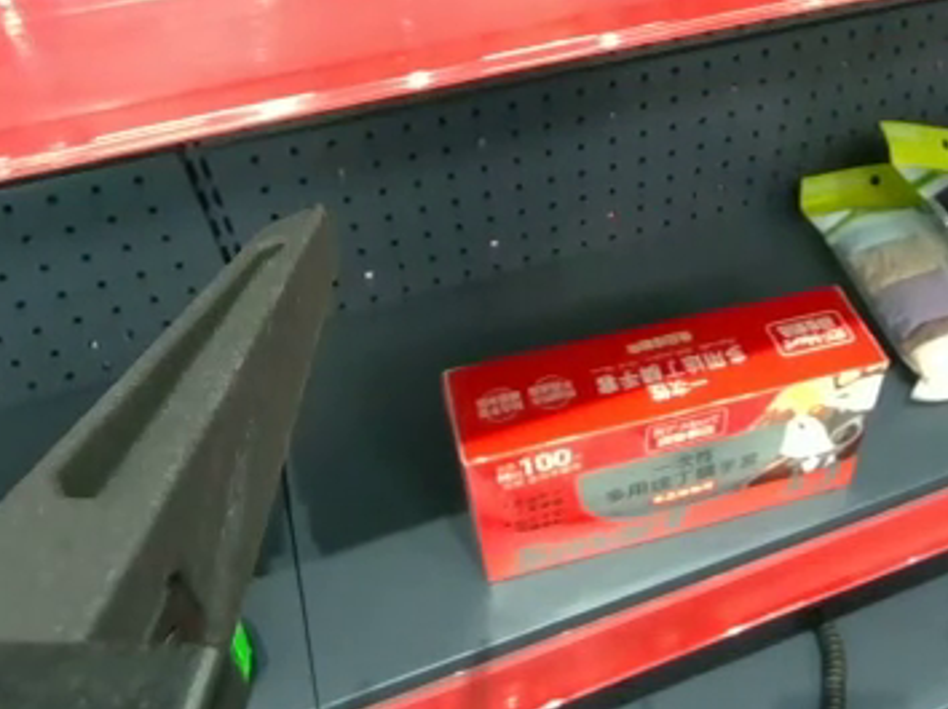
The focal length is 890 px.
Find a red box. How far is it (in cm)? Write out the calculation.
Location: (644, 432)
Edge pixels: (466, 476), (879, 385)
Apparent size = sqrt((879 - 466)^2 + (476 - 385)^2) = 423 px
Physical size: about 23.0 cm
Depth = focal length * physical size / apparent size = 890 * 23.0 / 423 = 48.4 cm
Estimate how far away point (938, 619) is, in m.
0.892
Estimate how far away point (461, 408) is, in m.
0.466
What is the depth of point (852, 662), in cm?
86.4
